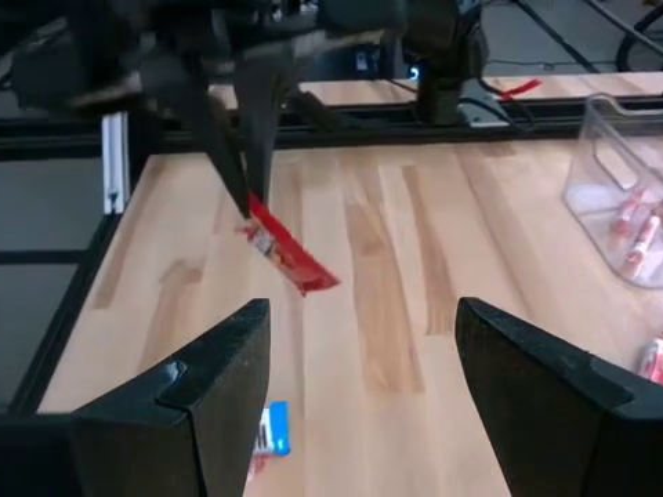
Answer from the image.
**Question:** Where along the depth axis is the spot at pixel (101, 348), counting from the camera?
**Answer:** About 0.349 m.

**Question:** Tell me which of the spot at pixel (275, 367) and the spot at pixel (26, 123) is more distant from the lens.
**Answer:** The spot at pixel (26, 123).

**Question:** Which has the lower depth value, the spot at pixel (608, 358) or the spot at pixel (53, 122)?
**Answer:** The spot at pixel (608, 358).

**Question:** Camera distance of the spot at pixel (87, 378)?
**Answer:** About 0.329 m.

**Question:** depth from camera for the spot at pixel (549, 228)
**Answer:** About 0.442 m.

